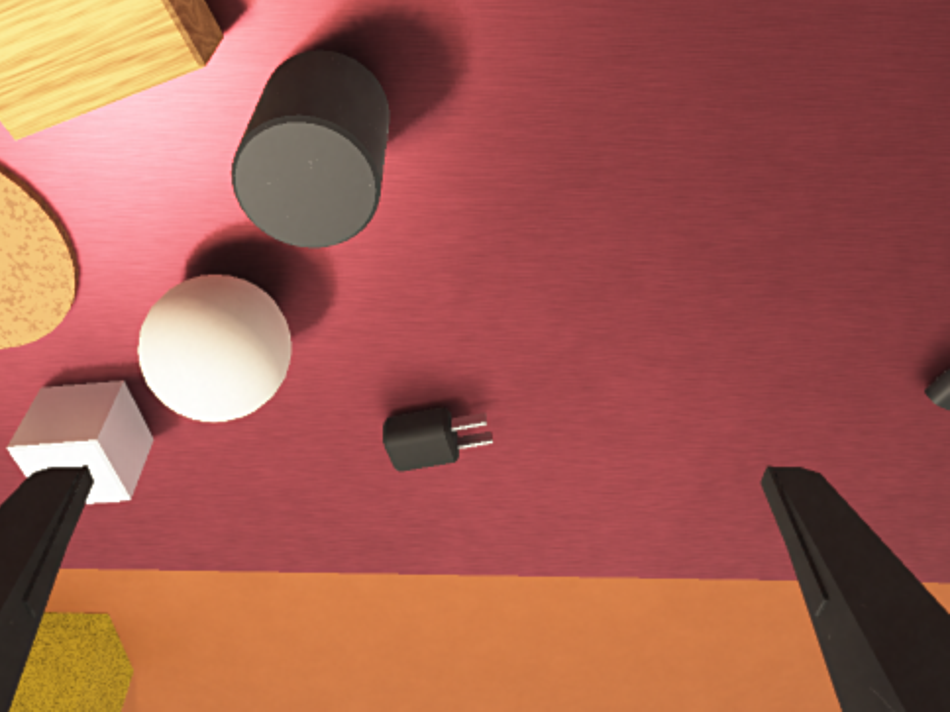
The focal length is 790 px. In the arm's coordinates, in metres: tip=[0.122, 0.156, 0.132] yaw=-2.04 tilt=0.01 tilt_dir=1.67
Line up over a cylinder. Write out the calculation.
Cylinder: pixel (315, 152)
Spot straight below the gripper: (437, 54)
Offset right in the picture: about -0.035 m
Offset up in the picture: about -0.009 m
Picture right, in the arm's axes = (cos(yaw), sin(yaw)) = (cos(-2.04), sin(-2.04)) = (-0.452, -0.892)
Picture up, in the arm's axes = (-sin(yaw), cos(yaw)) = (0.892, -0.452)
Move = offset right * picture right + offset up * picture up = -0.035 * (-0.452, -0.892) + (-0.009) * (0.892, -0.452) = (0.008, 0.035) m
Goal = tip + move = (0.122, 0.156) + (0.008, 0.035) = (0.130, 0.191) m
Length of the move = sqrt(0.008^2 + 0.035^2) = 0.036 m
Lined up already (within 0.02 m)? 0.036 >= 0.02, so no
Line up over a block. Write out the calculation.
Block: pixel (71, 32)
Spot straight below the gripper: (437, 54)
Offset right in the picture: about -0.107 m
Offset up in the picture: about 0.016 m
Picture right, in the arm's axes = (cos(yaw), sin(yaw)) = (cos(-2.04), sin(-2.04)) = (-0.452, -0.892)
Picture up, in the arm's axes = (-sin(yaw), cos(yaw)) = (0.892, -0.452)
Move = offset right * picture right + offset up * picture up = -0.107 * (-0.452, -0.892) + 0.016 * (0.892, -0.452) = (0.063, 0.088) m
Goal = tip + move = (0.122, 0.156) + (0.063, 0.088) = (0.185, 0.244) m
Length of the move = sqrt(0.063^2 + 0.088^2) = 0.108 m
Lined up already (within 0.02 m)? 0.108 >= 0.02, so no
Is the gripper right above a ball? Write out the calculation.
Ball: pixel (214, 348)
Spot straight below the gripper: (437, 54)
Offset right in the picture: about -0.078 m
Offset up in the picture: about -0.088 m
Picture right, in the arm's axes = (cos(yaw), sin(yaw)) = (cos(-2.04), sin(-2.04)) = (-0.452, -0.892)
Picture up, in the arm's axes = (-sin(yaw), cos(yaw)) = (0.892, -0.452)
Move = offset right * picture right + offset up * picture up = -0.078 * (-0.452, -0.892) + (-0.088) * (0.892, -0.452) = (-0.043, 0.109) m
Goal = tip + move = (0.122, 0.156) + (-0.043, 0.109) = (0.079, 0.265) m
Length of the move = sqrt((-0.043)^2 + 0.109^2) = 0.117 m
Lined up (within 0.02 m)? 0.117 >= 0.02, so no
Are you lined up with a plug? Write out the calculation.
Plug: pixel (430, 438)
Spot straight below the gripper: (437, 54)
Offset right in the picture: about -0.002 m
Offset up in the picture: about -0.167 m
Picture right, in the arm's axes = (cos(yaw), sin(yaw)) = (cos(-2.04), sin(-2.04)) = (-0.452, -0.892)
Picture up, in the arm's axes = (-sin(yaw), cos(yaw)) = (0.892, -0.452)
Move = offset right * picture right + offset up * picture up = -0.002 * (-0.452, -0.892) + (-0.167) * (0.892, -0.452) = (-0.148, 0.077) m
Goal = tip + move = (0.122, 0.156) + (-0.148, 0.077) = (-0.026, 0.233) m
Length of the move = sqrt((-0.148)^2 + 0.077^2) = 0.167 m
Lined up (within 0.02 m)? 0.167 >= 0.02, so no
